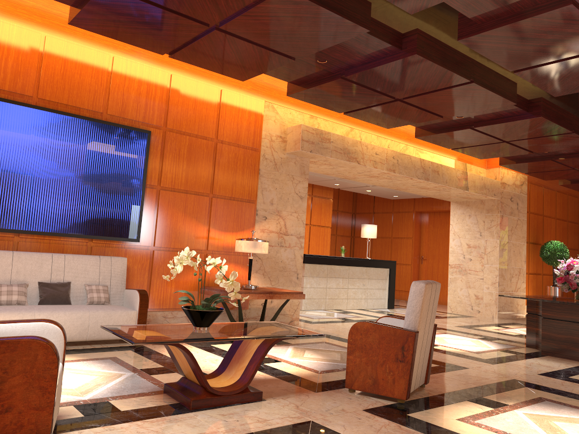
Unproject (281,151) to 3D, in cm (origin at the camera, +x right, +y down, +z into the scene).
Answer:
(-12, -73, 804)

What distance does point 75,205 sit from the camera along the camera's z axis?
590cm

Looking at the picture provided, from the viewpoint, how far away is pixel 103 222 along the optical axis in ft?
20.0

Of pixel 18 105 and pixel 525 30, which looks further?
pixel 18 105

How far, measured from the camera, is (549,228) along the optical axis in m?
14.0

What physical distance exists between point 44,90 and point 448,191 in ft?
27.0

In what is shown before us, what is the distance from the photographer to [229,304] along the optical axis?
7.24 meters

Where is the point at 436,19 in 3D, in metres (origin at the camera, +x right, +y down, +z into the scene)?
(1.84, -2.23, 6.29)

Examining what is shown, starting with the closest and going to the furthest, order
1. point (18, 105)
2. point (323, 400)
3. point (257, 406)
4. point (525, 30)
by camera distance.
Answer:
point (257, 406) < point (323, 400) < point (525, 30) < point (18, 105)

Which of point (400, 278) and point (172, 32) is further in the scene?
point (400, 278)

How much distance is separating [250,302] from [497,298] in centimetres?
662

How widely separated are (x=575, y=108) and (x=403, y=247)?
700 cm

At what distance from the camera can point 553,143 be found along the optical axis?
8.44 metres

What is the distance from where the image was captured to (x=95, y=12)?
4.82 m

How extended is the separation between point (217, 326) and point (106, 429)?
1.20m

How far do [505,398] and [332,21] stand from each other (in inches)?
146

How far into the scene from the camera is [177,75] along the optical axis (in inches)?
272

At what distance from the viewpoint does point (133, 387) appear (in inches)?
152

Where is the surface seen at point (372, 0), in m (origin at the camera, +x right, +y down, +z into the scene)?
(0.98, -2.33, 5.94)

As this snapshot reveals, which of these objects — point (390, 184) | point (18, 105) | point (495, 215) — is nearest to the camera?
point (18, 105)

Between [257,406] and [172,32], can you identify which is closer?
[257,406]

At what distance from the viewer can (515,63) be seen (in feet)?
17.4

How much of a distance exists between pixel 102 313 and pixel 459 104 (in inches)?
204
